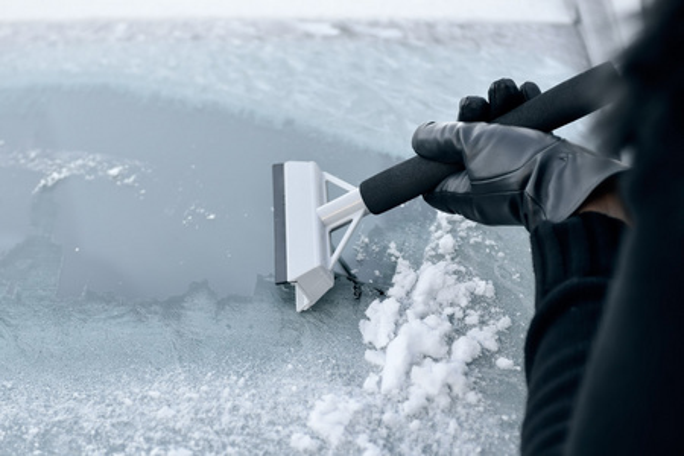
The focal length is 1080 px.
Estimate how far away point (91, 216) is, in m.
0.885
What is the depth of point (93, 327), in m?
0.814
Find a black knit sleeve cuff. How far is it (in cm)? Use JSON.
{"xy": [575, 250], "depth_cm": 63.6}
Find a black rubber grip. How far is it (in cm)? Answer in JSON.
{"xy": [526, 114], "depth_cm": 77.2}
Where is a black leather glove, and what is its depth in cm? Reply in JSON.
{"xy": [509, 172], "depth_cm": 73.0}
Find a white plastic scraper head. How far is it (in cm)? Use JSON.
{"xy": [309, 227], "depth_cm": 82.1}
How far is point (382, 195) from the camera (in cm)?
80.4
